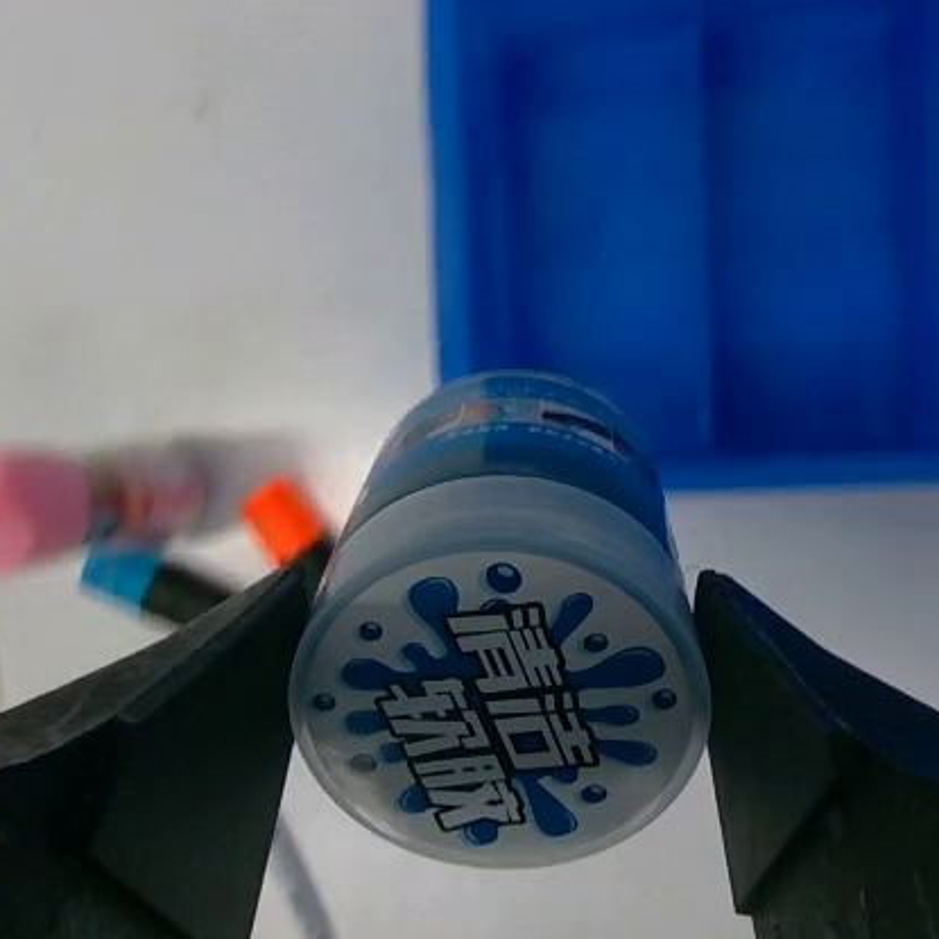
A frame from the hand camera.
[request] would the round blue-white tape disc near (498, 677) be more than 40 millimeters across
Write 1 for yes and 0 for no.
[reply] 1
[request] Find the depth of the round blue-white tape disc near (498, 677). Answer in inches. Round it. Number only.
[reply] 5
